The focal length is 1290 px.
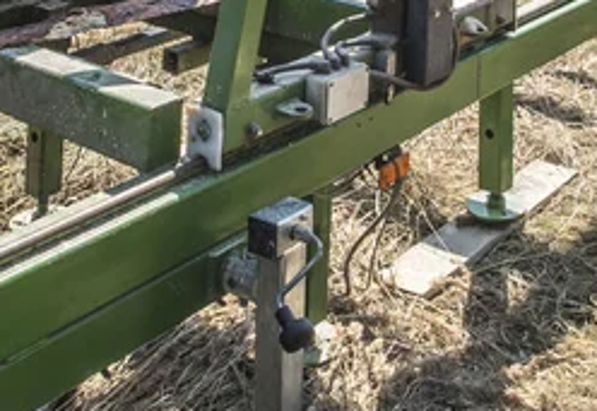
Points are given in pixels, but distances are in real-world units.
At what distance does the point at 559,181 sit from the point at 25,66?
2.21m

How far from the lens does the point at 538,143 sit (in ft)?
15.7

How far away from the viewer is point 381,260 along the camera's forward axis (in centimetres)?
401

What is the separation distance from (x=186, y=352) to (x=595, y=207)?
1.60 meters

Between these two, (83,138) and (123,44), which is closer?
(83,138)

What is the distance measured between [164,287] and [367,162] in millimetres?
722

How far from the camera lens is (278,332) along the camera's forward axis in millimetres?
2589

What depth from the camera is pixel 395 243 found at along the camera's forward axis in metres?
4.10

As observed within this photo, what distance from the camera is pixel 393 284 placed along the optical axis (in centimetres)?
382

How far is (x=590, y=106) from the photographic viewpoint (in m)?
5.09

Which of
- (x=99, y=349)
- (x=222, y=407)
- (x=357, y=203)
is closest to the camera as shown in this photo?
(x=99, y=349)

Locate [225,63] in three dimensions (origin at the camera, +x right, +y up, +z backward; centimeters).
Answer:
(-14, 28, -255)

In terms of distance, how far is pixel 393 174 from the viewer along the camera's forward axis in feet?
10.7

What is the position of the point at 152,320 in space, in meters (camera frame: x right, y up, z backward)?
(-0.27, -0.22, -2.49)

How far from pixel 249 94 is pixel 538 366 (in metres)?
1.32

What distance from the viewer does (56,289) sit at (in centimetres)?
225

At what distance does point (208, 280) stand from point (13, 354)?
1.58 feet

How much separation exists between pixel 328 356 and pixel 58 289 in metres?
1.34

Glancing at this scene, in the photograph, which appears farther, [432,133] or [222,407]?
[432,133]

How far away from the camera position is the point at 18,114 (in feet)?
9.43

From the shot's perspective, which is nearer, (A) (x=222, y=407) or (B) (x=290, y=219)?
(B) (x=290, y=219)

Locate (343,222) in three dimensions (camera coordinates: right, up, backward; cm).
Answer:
(15, -5, -420)

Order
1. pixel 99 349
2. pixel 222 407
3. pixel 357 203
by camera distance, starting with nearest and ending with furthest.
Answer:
pixel 99 349 < pixel 222 407 < pixel 357 203
